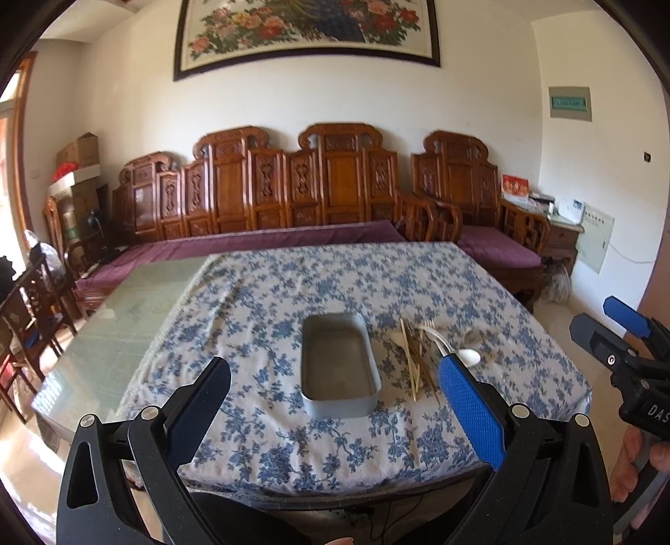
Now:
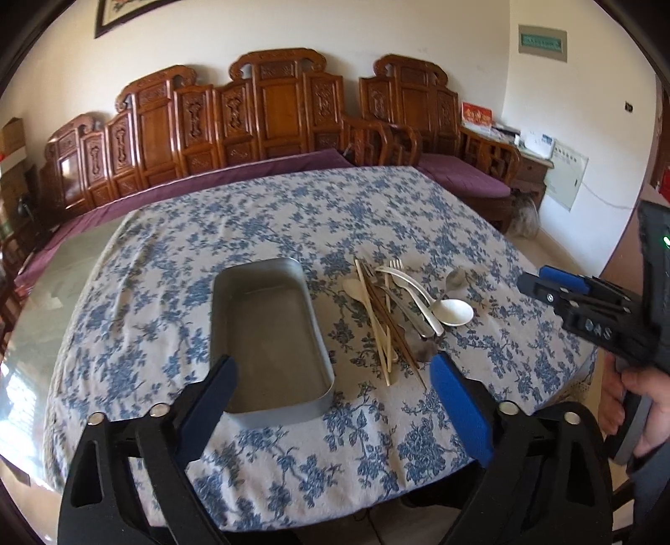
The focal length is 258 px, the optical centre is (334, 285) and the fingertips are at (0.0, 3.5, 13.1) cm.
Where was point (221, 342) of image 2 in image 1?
[304, 363]
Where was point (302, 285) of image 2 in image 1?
[363, 332]
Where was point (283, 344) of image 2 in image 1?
[346, 368]
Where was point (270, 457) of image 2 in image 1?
[330, 437]
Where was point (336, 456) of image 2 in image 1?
[374, 440]
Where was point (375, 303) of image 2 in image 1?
[412, 348]
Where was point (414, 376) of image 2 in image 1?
[433, 397]
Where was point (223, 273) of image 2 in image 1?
[307, 319]
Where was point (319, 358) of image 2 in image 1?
[370, 377]
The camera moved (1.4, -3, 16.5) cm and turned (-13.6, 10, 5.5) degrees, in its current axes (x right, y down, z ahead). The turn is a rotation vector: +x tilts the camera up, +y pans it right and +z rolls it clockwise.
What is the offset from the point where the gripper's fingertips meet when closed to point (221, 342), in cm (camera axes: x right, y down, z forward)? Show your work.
In image 1: (304, 363)
Lens distortion: too large to triangulate
Depth ≈ 29.0 cm
Right of the camera ≈ -13.9 cm
Down from the camera ≈ 7.0 cm
From the fingertips = (right, down, depth) - fingertips = (-13.9, 7.0, 29.0) - (0.0, 3.5, 13.1) = (-13.9, 3.5, 15.9) cm
If I closed now, would that point be between the fingertips? no
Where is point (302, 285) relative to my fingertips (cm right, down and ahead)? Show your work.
In image 1: (363, 332)
Lens distortion: small
With the camera's turn undone = (363, 332) rotated by (13.6, -10, -5.5) degrees = (319, 269)
Parallax in x = 319 - 302 = 17 px
Pixels from centre = 319 - 334 = -15 px
Depth = (focal length × move right - pixels from centre × move ahead) / parallax = (258 × 1.4 - (-15) × 16.5) / 17 = (361.2 - (-247.5)) / 17 = 608.7 / 17 = 35.8 cm
Right of the camera = (x - centre x) × depth / focal length = (302 - 334) × 35.8 / 258 = -4.4 cm
Down from the camera = (y - centre y) × depth / focal length = (285 - 285) × 35.8 / 258 = 0.0 cm
From the fingertips = (right, down, depth) - fingertips = (-4.4, 0.0, 35.8) - (0.0, 3.5, 13.1) = (-4.4, -3.5, 22.7) cm
If I closed now, would that point be between the fingertips? no
